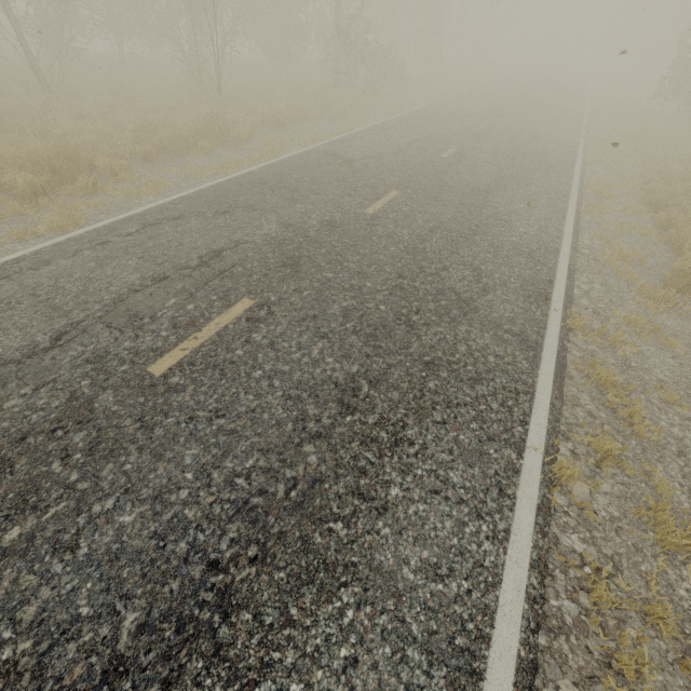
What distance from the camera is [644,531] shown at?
2988 mm

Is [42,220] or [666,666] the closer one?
[666,666]

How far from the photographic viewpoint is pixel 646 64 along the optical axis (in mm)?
31719

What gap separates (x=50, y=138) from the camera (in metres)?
8.82

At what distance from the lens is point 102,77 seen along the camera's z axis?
15.0 metres

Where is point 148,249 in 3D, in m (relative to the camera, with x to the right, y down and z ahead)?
(-3.02, -1.47, 5.30)

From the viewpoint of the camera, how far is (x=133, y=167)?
27.9ft

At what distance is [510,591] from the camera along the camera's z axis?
97.0 inches

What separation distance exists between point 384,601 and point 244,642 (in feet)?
2.99

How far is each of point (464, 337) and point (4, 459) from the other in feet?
15.2

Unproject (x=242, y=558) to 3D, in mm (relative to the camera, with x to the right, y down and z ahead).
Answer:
(-719, 1488, 2410)

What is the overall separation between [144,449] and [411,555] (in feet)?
7.58

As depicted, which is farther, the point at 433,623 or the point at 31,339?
the point at 31,339

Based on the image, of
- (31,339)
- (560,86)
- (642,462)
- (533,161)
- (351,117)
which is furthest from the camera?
(560,86)

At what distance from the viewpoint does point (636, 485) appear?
3301 mm

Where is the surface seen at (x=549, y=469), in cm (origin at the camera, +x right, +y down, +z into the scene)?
(191, 116, 324)

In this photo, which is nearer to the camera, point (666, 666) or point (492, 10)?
point (666, 666)

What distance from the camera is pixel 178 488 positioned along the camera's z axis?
270 centimetres

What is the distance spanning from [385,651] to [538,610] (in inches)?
45.9

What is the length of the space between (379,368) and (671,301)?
531cm

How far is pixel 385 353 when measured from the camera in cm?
400

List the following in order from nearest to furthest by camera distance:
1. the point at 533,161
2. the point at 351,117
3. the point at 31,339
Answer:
the point at 31,339, the point at 533,161, the point at 351,117

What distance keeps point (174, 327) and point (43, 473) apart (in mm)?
1821
